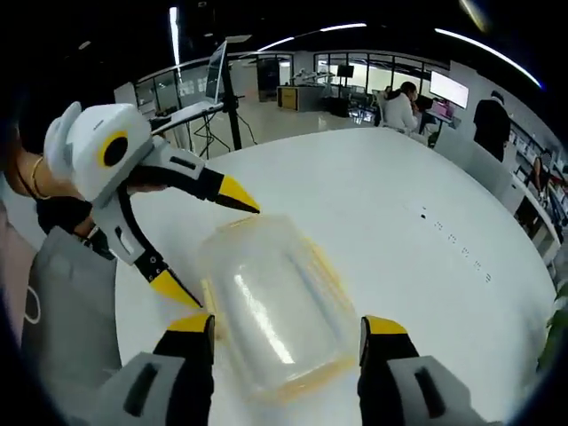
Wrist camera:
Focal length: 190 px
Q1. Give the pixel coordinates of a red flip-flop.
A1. No red flip-flop in view

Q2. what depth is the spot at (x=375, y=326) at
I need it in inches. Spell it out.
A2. Three inches

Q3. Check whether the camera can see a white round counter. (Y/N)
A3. Y

